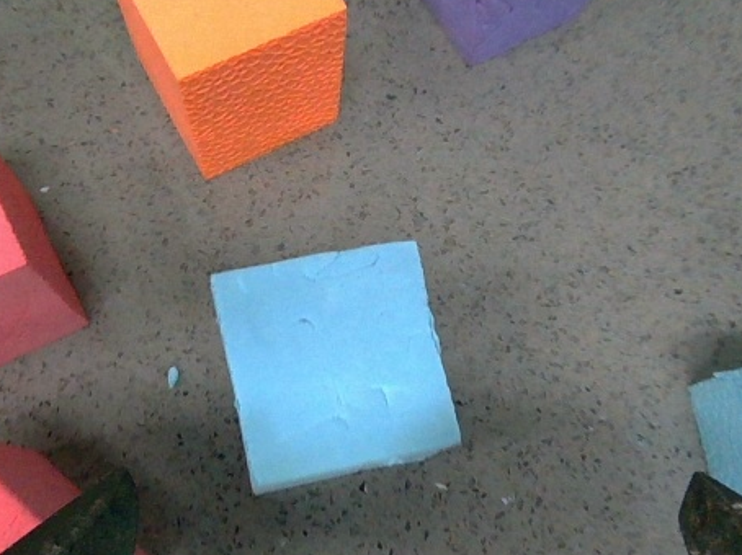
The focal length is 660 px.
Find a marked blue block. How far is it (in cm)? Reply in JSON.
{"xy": [329, 333], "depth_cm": 18.2}
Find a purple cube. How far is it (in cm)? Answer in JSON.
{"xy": [487, 15], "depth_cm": 25.2}
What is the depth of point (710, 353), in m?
0.254
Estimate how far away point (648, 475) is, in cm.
24.0
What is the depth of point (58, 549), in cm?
7.8
